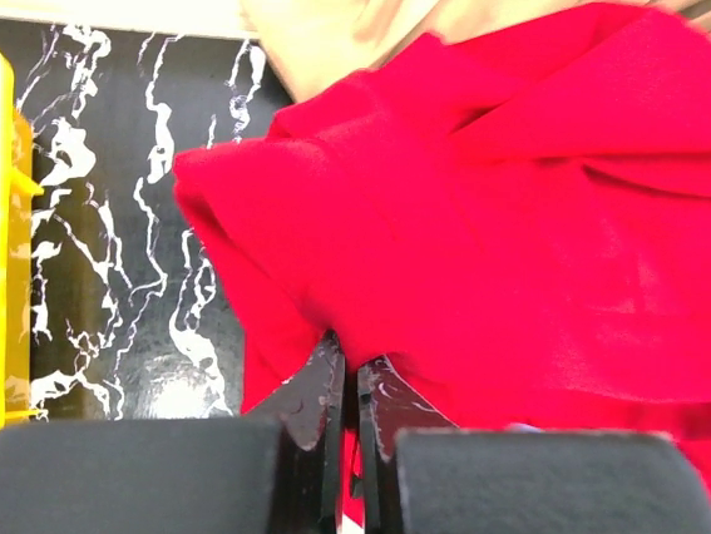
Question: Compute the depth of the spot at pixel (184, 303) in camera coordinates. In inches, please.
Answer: About 11.3 inches

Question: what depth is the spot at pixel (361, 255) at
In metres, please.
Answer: About 0.147 metres

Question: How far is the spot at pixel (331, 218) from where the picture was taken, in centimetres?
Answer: About 15.0 centimetres

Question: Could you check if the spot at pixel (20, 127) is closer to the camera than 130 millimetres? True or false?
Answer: False

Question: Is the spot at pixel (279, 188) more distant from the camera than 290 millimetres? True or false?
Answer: False

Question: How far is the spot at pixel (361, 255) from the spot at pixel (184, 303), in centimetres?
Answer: About 17.6 centimetres

